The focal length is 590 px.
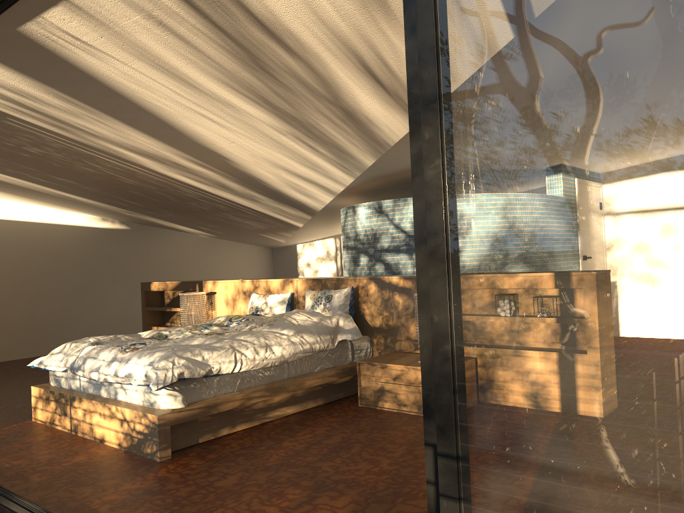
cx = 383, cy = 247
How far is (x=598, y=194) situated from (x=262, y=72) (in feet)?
9.62

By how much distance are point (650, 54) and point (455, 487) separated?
0.94 m

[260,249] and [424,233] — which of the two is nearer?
[424,233]

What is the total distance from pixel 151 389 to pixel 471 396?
8.94ft

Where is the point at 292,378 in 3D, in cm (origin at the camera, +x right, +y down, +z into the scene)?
(-67, 97, 439)

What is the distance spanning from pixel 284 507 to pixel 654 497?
2.08m

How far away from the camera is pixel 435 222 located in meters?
1.30

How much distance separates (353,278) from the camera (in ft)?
17.4

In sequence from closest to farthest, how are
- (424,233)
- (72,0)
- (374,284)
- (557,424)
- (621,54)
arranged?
(621,54) < (557,424) < (424,233) < (72,0) < (374,284)

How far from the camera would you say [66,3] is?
292 cm

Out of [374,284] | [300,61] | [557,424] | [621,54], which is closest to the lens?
[621,54]

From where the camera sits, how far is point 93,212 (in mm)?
8633

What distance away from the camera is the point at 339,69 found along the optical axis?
3508 millimetres

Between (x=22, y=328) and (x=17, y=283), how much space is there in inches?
24.6

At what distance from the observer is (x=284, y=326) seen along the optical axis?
4.66m

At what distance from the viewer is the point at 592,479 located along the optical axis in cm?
110

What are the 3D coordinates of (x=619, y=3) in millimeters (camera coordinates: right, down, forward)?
(423, -437, 1055)

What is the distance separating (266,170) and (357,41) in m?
2.90

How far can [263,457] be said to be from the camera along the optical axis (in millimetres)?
3437

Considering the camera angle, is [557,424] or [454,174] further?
[454,174]

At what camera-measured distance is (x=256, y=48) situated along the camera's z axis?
3299mm

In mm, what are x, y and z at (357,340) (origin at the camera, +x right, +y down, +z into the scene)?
(-219, 794, 5023)
